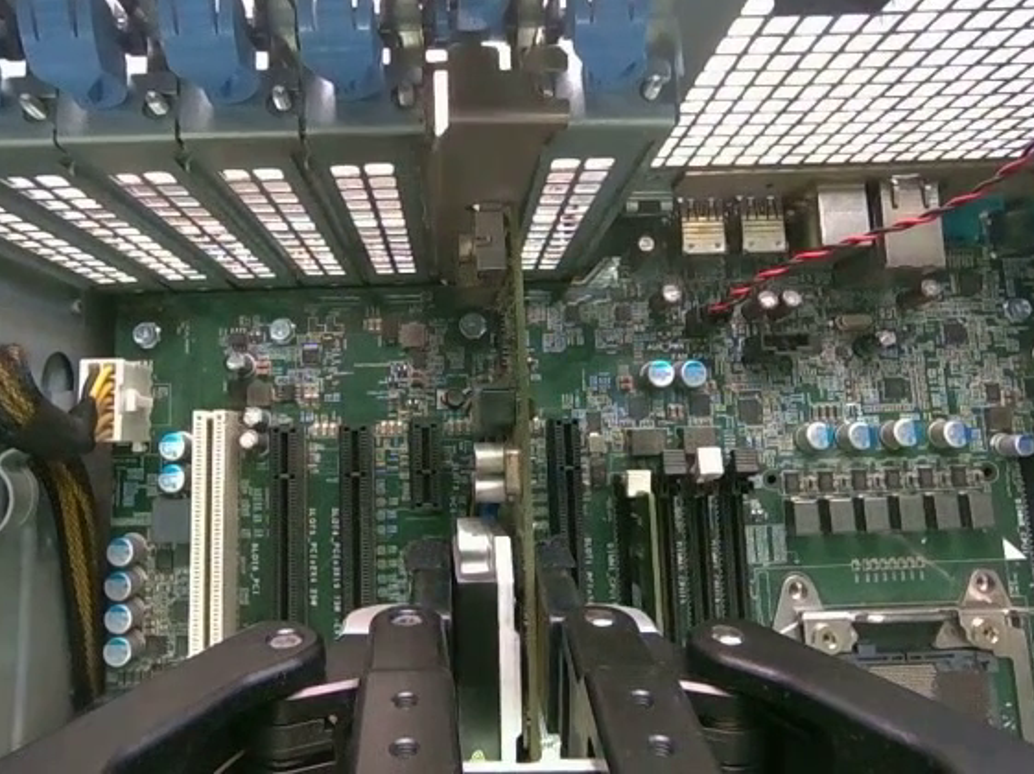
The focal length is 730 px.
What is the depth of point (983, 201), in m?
0.22
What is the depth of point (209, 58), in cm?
10.9
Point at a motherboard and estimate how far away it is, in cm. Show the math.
Position in the image: (815, 465)
Endpoints: (116, 470), (1032, 495)
Size in pixels = sqrt((1032 - 116)**2 + (495 - 470)**2) = 916 px
Real size ~ 27.6 cm
Depth = focal length * real size / size in pixels = 730 * 27.6 / 916 = 22.0 cm
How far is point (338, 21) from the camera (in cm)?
10.6
